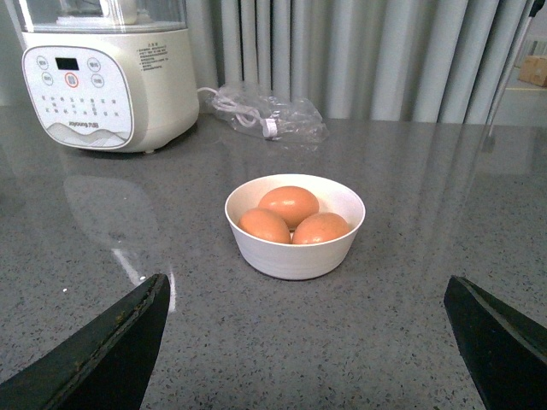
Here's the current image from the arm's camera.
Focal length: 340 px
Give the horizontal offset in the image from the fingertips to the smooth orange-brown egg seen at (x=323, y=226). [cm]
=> 3 centimeters to the right
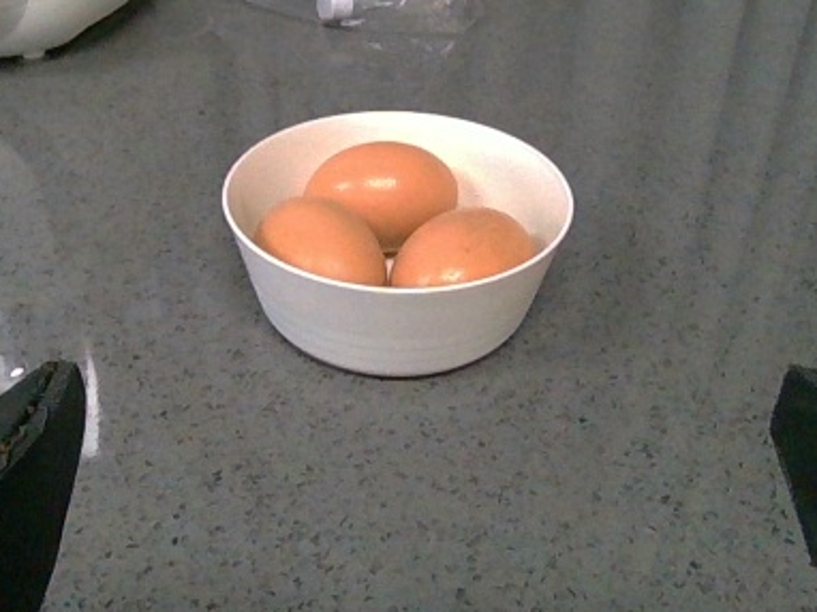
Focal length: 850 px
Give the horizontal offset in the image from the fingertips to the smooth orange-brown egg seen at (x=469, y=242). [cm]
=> 3 centimeters to the right
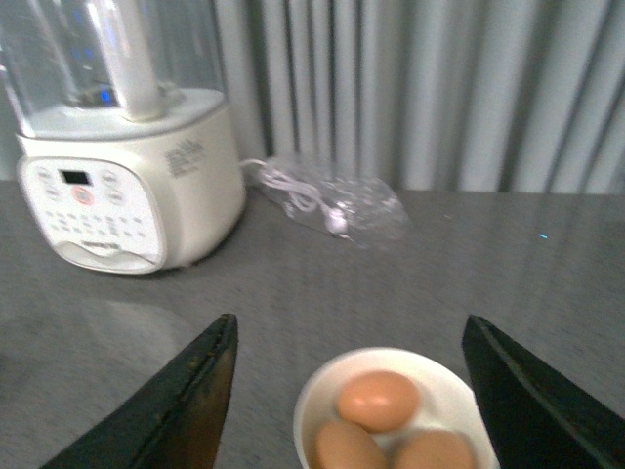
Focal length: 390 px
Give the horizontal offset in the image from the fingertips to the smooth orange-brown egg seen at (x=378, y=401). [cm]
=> 3 centimeters to the right
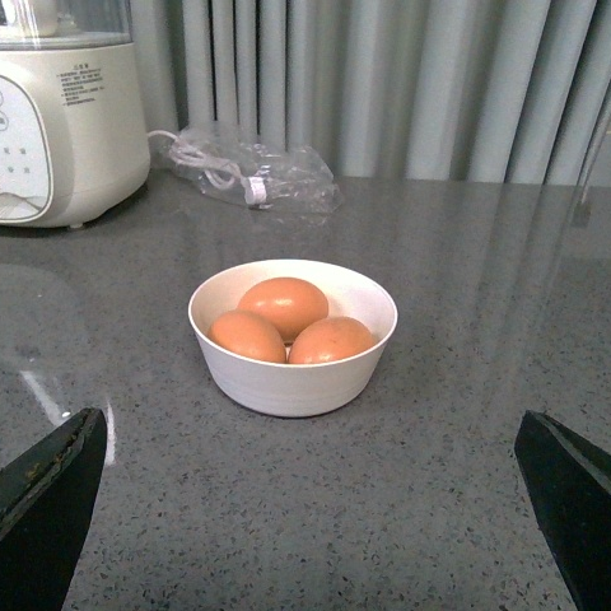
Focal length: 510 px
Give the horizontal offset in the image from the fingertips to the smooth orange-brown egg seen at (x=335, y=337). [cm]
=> 3 centimeters to the right
